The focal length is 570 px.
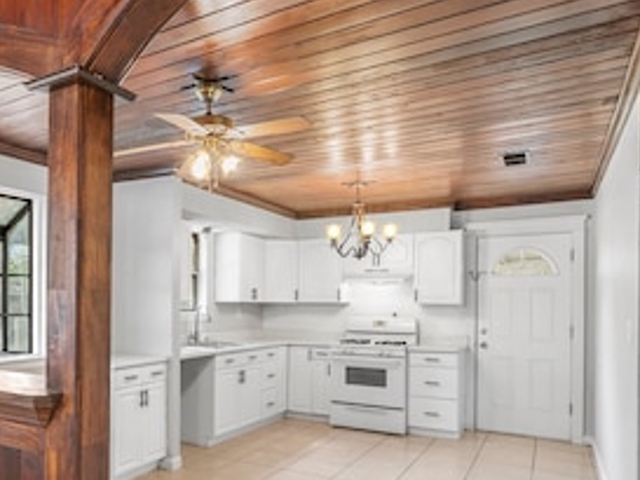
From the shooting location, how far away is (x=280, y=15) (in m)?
2.25

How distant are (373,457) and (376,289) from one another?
86.0 inches

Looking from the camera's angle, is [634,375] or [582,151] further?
[582,151]

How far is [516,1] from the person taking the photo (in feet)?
7.69

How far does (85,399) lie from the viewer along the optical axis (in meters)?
1.26

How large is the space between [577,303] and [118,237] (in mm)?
4376

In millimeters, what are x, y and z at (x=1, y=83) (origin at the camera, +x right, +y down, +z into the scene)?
(-1508, -743, 2487)

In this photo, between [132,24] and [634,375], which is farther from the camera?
[634,375]

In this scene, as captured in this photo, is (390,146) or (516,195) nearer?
(390,146)

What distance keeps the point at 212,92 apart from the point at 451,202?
3961 mm

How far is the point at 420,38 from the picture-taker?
8.44 feet

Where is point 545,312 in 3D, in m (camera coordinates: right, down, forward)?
(2.06, 0.77, 6.15)

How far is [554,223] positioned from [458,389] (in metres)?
1.84

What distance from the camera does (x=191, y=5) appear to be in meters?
2.12

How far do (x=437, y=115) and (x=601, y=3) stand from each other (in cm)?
119

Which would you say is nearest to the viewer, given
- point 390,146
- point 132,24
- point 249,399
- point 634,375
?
point 132,24

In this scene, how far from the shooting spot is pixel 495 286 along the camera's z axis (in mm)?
6325

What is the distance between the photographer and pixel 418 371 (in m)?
5.92

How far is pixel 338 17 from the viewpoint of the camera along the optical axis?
2329 millimetres

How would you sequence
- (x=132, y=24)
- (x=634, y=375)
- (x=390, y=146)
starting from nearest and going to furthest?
(x=132, y=24), (x=634, y=375), (x=390, y=146)

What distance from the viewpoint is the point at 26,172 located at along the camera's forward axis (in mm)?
3670

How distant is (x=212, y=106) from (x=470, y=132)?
1708 mm

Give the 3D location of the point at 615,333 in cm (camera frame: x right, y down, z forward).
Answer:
(169, 61, 391)
